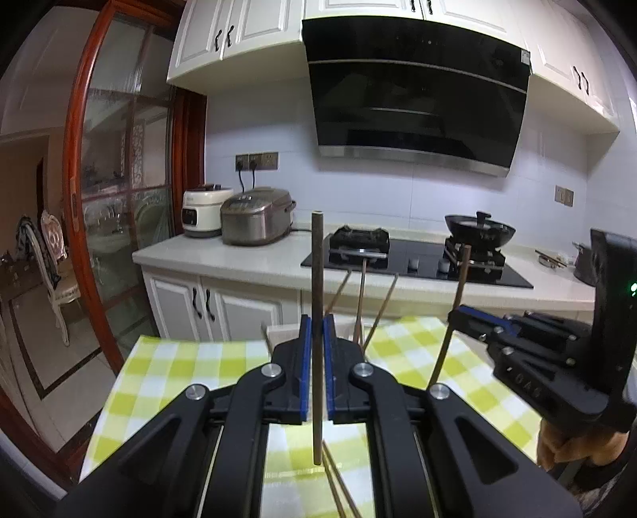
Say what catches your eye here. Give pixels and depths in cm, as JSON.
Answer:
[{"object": "gas hob", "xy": [414, 259], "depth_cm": 70.7}, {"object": "black wok", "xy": [480, 227], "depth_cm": 69.0}, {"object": "dark wooden chopstick", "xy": [317, 303], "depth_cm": 11.7}, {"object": "bench", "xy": [179, 371], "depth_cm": 41.6}, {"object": "rice cooker", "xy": [257, 215], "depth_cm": 90.5}]

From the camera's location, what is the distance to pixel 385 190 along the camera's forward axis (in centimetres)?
111.0

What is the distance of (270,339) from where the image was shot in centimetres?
34.0

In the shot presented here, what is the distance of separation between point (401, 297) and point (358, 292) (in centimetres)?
11.7

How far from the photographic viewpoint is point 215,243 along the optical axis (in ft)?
3.301

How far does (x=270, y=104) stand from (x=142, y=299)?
1269mm

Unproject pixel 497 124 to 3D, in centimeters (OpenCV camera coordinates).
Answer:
(74.6, -57.1, 69.3)

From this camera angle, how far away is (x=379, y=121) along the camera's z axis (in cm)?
86.3

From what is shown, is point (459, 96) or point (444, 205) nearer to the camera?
point (459, 96)

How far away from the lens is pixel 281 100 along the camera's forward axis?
1073 millimetres

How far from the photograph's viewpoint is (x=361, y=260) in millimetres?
800

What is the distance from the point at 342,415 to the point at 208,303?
88.3cm

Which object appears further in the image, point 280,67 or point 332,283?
point 280,67

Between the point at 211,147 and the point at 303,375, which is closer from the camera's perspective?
the point at 303,375

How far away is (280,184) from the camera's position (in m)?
1.225

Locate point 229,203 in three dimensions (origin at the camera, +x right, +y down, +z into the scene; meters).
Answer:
(-0.358, -0.238, 0.929)

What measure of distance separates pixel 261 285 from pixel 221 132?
1.012m

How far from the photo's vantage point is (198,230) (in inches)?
40.92
